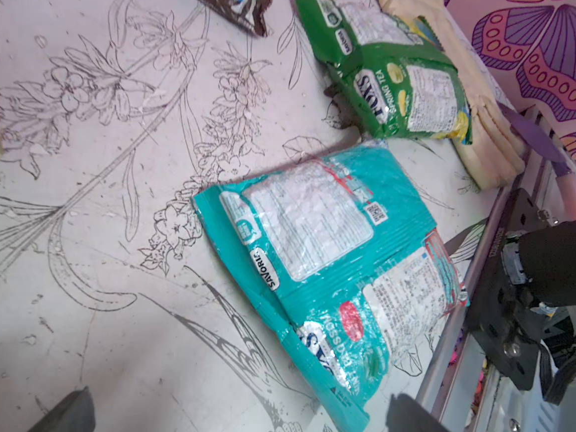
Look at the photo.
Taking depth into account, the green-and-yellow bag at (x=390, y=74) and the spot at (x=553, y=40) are 15in apart.
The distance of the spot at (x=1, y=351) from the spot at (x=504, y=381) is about 13in.
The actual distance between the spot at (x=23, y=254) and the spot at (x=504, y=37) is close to 24in.
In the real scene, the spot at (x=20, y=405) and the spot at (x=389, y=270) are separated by 7in, point to point.
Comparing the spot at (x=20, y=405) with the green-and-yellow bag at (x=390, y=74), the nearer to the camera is the spot at (x=20, y=405).
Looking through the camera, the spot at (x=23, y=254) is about 5in away.
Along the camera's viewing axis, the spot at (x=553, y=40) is 20in out.
